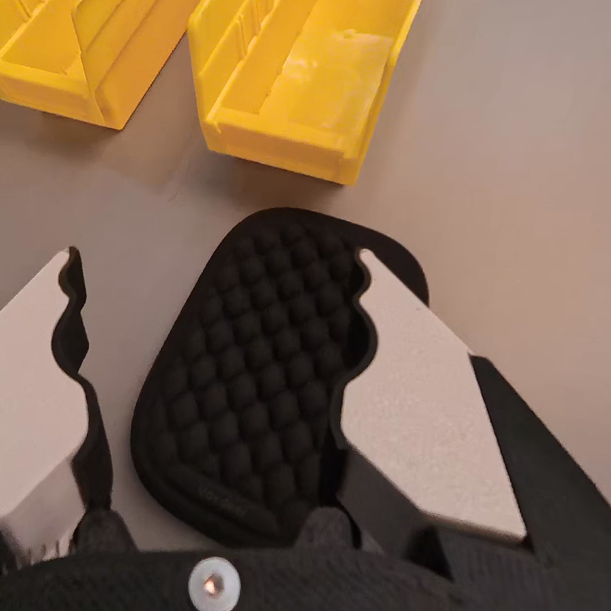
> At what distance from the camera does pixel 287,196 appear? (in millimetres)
I'd estimate 292 millimetres.
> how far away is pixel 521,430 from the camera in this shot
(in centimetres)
8.2 centimetres, roughly.
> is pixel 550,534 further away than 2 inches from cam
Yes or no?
Yes
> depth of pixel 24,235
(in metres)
I'd say 0.274 metres.
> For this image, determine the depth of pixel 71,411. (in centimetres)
7.1 centimetres, roughly.
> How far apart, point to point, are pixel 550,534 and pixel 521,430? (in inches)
Around 0.7 inches, point to point.
